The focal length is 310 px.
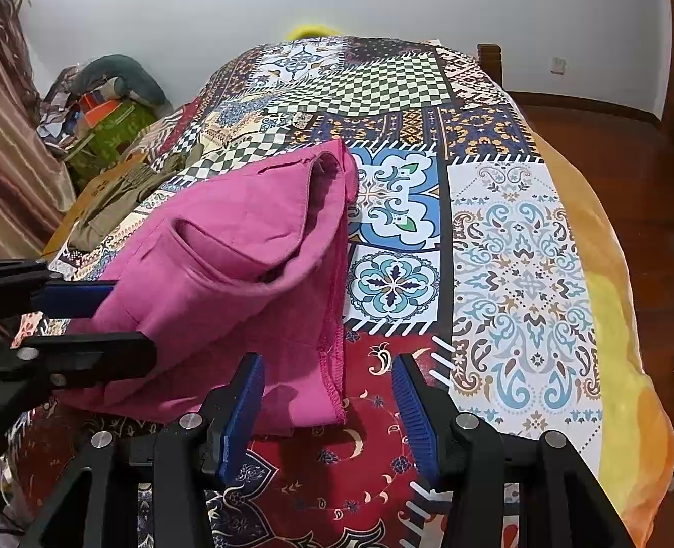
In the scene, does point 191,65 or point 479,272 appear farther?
point 191,65

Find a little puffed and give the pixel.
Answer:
(243, 275)

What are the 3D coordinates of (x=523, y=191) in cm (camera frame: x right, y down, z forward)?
(15.6, -7.0, 22.0)

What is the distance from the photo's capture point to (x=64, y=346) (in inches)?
2.80

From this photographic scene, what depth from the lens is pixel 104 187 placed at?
0.729m

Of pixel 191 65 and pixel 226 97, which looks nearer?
pixel 226 97

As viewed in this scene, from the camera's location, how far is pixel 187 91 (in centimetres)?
138.1

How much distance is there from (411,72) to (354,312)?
0.432m

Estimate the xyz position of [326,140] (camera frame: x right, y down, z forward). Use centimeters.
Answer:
(-1.2, -15.7, 34.2)

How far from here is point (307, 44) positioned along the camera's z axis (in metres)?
0.613

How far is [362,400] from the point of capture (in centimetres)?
15.2

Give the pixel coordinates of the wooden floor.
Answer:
[636, 164]

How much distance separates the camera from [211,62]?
1.254m

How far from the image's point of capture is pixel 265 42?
1.186 metres

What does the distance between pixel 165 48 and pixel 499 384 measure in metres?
1.890

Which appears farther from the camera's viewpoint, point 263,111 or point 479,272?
point 263,111

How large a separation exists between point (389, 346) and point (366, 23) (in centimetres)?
151.5

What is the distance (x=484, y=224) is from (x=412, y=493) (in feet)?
0.617

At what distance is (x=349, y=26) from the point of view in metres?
1.110
